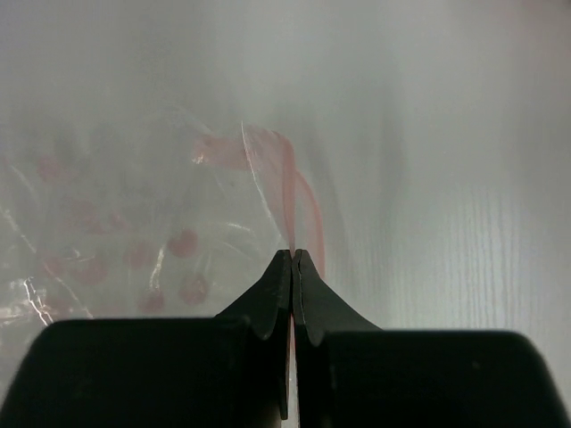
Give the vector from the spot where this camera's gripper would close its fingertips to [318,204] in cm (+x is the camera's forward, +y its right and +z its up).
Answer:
(11.2, 2.0, 2.7)

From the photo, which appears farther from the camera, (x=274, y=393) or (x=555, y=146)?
(x=555, y=146)

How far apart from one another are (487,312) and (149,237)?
26.2 cm

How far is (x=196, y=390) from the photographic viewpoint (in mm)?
30

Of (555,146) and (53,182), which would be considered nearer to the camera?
(555,146)

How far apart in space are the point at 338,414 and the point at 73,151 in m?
0.32

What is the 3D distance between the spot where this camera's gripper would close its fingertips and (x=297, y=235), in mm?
113

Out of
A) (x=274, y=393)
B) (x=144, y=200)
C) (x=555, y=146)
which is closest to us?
(x=274, y=393)

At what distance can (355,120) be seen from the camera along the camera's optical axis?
0.836 ft

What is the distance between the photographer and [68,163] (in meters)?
0.29

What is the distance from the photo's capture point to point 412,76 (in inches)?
9.77

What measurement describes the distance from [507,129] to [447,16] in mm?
90

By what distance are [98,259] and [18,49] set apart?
0.19 meters

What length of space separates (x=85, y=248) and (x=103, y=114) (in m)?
0.11

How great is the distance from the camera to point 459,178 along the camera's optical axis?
0.808 feet

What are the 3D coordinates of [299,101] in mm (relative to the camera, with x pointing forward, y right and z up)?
(260, 7, 85)

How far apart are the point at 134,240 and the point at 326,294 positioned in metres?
0.23

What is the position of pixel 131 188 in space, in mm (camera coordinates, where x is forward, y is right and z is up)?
(280, -128, 21)

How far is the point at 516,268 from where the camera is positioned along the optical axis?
0.24 meters

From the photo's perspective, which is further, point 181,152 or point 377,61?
point 181,152

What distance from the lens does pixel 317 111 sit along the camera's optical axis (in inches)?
10.18

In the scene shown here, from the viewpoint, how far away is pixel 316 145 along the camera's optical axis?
0.851ft

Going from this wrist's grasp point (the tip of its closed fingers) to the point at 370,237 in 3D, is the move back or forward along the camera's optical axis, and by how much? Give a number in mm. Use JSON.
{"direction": "forward", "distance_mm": 107}

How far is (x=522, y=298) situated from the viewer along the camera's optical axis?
0.24 meters

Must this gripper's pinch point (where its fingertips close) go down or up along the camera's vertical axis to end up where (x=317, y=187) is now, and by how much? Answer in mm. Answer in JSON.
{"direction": "up", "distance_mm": 39}

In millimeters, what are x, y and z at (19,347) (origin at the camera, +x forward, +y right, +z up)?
(297, -233, -114)

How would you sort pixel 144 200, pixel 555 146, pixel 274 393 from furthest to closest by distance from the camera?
pixel 144 200 > pixel 555 146 > pixel 274 393
